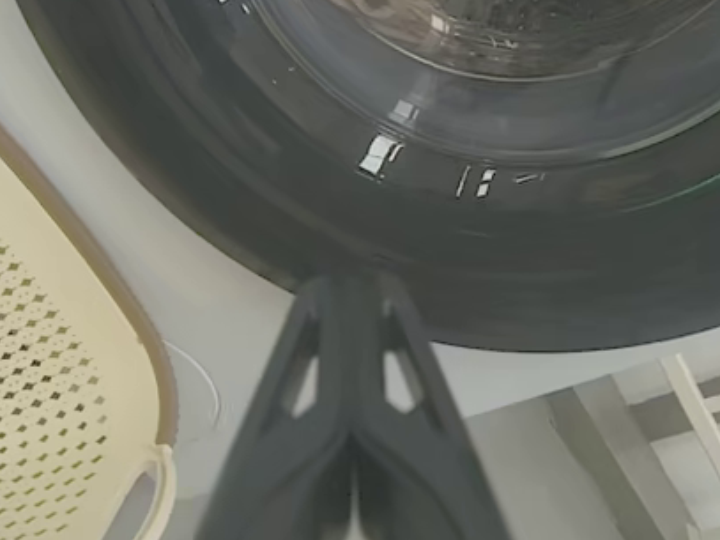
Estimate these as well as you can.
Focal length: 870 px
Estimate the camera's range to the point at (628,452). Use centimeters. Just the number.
179.1

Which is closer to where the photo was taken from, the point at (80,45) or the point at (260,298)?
point at (80,45)

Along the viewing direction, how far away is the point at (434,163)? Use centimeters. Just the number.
44.3

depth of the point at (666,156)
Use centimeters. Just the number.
41.1

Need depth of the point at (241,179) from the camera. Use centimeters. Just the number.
43.3

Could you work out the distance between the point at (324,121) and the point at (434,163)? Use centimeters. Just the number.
6.1

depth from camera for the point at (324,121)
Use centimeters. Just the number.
43.2

